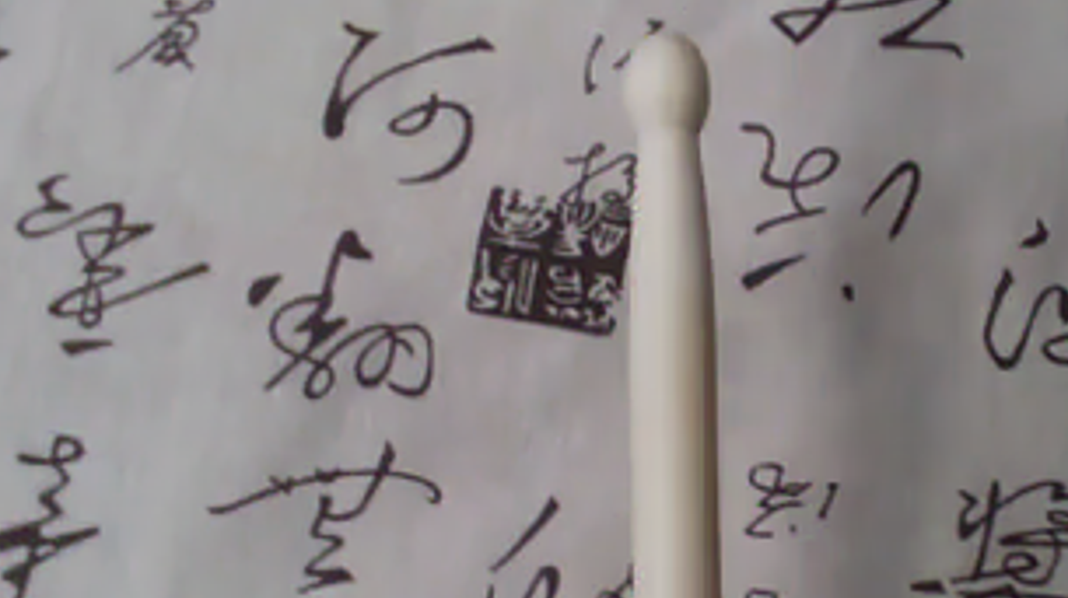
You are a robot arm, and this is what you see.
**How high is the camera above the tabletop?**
Approx. 332 millimeters

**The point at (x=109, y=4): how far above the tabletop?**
Approx. 0 millimeters

